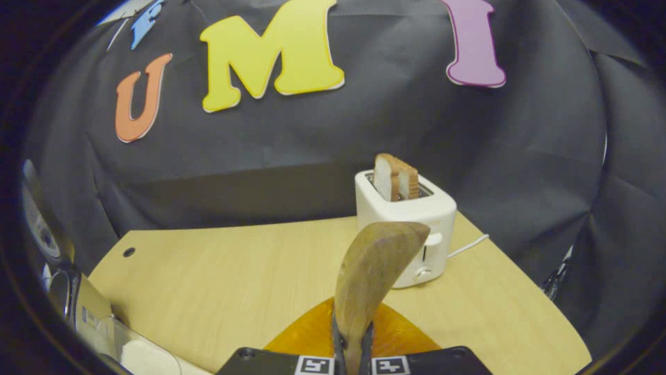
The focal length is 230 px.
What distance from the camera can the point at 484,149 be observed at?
0.460 metres

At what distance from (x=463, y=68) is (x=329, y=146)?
0.355 meters

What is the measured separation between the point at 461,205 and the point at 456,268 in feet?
0.820

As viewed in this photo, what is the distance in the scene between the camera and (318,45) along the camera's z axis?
39.8 cm

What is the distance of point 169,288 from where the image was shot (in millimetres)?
358

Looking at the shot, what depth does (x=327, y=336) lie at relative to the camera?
0.282 ft

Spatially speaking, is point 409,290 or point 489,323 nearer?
point 489,323

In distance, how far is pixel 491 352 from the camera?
171 mm

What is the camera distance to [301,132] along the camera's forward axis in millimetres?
483

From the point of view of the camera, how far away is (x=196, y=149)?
52.0 centimetres

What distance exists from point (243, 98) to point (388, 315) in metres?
0.537

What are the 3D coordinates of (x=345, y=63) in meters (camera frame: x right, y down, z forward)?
(0.021, -0.291, 0.409)

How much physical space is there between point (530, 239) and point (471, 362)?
65.9 cm

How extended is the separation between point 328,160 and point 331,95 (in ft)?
0.531

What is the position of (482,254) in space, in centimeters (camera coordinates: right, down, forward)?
(30.7, 14.7, 38.1)

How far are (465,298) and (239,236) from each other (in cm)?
53.5

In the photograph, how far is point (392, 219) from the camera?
29.1cm

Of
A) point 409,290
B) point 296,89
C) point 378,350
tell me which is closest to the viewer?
point 378,350

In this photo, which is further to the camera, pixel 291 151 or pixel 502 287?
pixel 291 151

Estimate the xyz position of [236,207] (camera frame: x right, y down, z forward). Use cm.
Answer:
(-26.4, 5.5, 58.9)

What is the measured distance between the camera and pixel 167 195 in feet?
1.920

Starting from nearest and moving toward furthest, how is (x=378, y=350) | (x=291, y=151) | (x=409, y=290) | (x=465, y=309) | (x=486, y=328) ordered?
(x=378, y=350)
(x=486, y=328)
(x=465, y=309)
(x=409, y=290)
(x=291, y=151)

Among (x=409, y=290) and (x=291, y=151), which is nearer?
(x=409, y=290)
